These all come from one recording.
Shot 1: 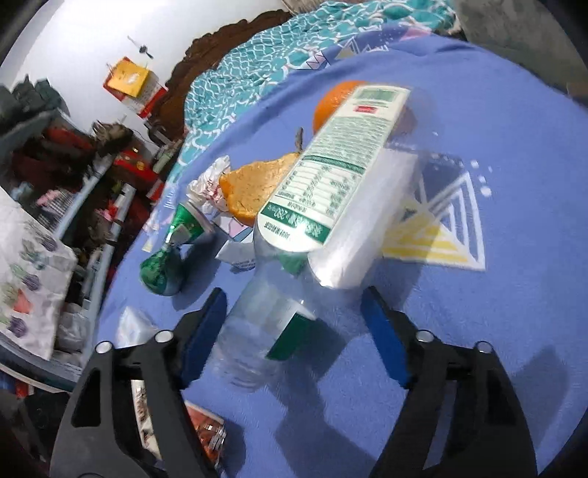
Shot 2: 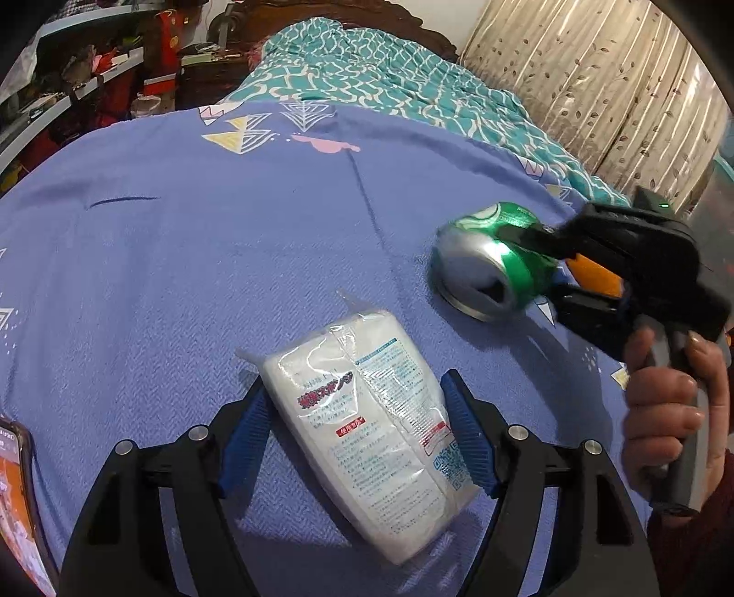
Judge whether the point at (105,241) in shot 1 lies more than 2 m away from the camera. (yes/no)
no
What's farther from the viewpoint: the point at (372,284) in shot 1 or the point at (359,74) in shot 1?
the point at (359,74) in shot 1
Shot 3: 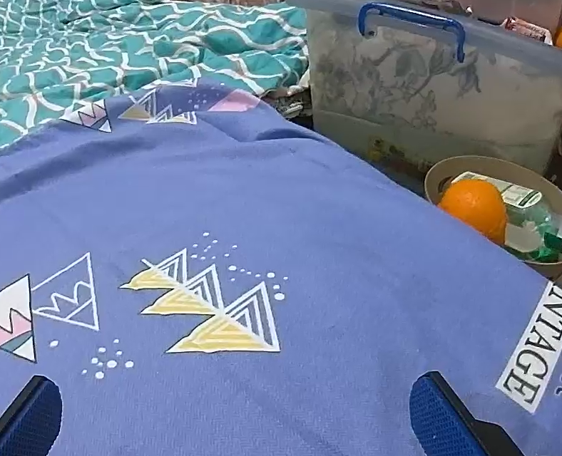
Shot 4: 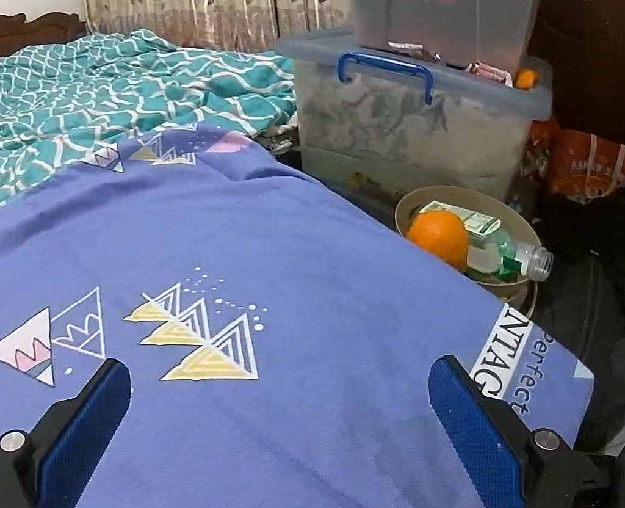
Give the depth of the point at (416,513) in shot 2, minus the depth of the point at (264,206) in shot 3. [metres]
-0.357 m
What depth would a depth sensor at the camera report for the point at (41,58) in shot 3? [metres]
1.103 m
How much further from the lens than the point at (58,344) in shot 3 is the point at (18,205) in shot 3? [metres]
0.163 m
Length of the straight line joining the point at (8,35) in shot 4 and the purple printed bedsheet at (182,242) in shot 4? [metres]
2.201 m
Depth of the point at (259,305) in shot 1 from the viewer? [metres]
0.102 m
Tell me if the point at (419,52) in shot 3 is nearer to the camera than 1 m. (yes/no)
yes
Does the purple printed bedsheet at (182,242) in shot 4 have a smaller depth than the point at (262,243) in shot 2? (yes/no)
no
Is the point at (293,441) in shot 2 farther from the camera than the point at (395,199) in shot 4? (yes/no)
no
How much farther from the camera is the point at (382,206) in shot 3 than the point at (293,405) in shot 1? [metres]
0.323 m
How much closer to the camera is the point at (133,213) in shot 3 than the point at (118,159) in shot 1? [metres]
1.042 m
